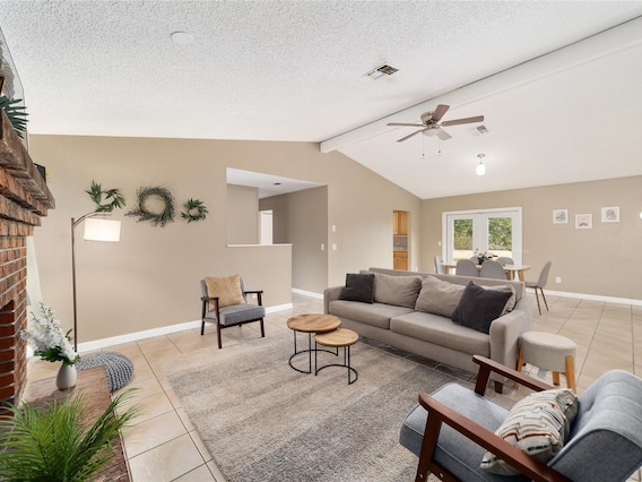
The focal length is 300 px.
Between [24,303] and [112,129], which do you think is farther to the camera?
[112,129]

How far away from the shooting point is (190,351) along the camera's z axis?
11.7 ft

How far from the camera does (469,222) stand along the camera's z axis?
7.72 metres

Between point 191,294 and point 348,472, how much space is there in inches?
135

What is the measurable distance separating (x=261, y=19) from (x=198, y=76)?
85cm

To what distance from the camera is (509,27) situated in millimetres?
2340

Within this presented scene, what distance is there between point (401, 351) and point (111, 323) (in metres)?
3.51

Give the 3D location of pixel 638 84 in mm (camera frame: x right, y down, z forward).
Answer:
(3494, -1723, 3220)

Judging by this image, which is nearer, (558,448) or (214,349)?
(558,448)

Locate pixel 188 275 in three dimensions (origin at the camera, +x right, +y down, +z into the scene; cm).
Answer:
(-188, 49, 441)

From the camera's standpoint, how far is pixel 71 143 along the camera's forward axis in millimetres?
3590

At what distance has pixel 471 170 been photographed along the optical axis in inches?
245

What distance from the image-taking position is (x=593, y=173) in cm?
560

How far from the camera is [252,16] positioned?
190 cm

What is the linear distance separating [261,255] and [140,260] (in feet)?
5.76

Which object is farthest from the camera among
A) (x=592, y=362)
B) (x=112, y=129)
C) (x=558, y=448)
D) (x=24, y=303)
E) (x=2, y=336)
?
(x=112, y=129)

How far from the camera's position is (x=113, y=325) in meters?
3.85

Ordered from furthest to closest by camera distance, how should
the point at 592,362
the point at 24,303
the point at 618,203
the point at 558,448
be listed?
the point at 618,203 > the point at 592,362 > the point at 24,303 > the point at 558,448

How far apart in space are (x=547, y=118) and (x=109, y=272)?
19.9 feet

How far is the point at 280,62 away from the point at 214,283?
8.80 ft

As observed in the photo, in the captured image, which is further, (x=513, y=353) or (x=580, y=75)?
(x=580, y=75)

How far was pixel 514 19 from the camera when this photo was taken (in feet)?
7.35

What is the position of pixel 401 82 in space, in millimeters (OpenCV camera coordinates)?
(863, -1684, 3201)
